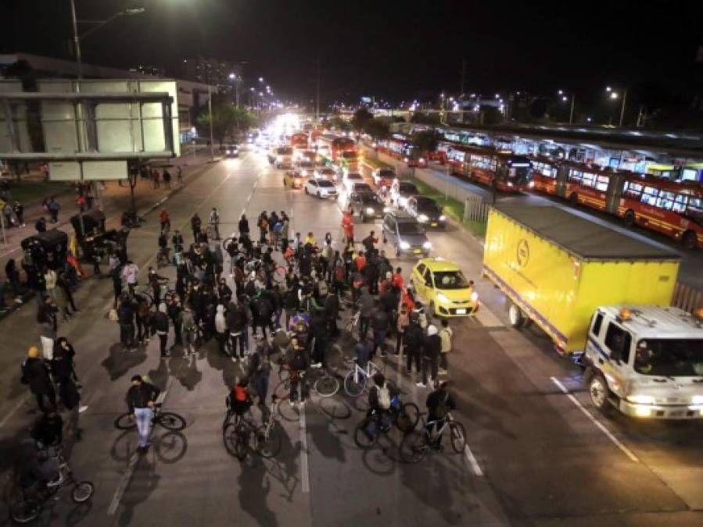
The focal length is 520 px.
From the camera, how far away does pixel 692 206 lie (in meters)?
24.0

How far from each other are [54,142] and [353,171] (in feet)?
127

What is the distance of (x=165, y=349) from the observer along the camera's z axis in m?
12.9

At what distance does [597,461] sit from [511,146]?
4899cm

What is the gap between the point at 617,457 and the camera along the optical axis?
9.45 meters

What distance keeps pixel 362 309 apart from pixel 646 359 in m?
6.37

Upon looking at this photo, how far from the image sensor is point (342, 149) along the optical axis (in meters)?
52.5

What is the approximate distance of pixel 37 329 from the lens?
14953mm

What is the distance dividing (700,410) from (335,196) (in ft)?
94.8

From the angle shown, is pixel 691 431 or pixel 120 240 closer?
pixel 691 431

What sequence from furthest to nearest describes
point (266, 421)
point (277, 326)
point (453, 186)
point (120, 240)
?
1. point (453, 186)
2. point (120, 240)
3. point (277, 326)
4. point (266, 421)

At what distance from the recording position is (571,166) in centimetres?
3478

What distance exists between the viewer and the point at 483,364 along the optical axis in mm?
12984

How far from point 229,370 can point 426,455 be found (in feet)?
17.3

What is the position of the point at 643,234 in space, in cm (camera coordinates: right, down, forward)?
(1525, -151, 2733)

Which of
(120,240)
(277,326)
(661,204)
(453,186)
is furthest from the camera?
(453,186)

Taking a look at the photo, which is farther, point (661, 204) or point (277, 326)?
point (661, 204)

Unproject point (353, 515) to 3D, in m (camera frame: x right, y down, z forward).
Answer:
(0.02, 3.80, 7.89)

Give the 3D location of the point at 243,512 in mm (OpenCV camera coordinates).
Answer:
(-1636, 3781, 7945)

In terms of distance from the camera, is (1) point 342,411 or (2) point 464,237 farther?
(2) point 464,237

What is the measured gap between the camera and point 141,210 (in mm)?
33156

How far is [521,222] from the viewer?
15062 mm

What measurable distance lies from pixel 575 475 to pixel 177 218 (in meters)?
26.6
